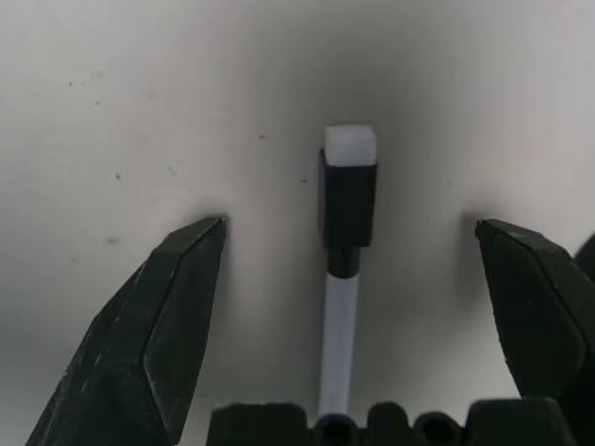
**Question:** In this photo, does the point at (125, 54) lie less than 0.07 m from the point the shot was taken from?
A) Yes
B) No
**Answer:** B

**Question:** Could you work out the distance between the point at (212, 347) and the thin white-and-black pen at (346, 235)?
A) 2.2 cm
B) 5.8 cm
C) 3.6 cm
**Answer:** B

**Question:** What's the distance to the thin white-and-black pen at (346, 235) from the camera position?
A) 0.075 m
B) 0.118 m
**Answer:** B

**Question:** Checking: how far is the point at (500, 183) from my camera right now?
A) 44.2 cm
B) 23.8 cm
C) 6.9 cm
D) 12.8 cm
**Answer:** D

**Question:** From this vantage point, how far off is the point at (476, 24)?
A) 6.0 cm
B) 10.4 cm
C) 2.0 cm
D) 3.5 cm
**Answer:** B

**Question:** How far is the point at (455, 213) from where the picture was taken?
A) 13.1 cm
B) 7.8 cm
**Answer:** A

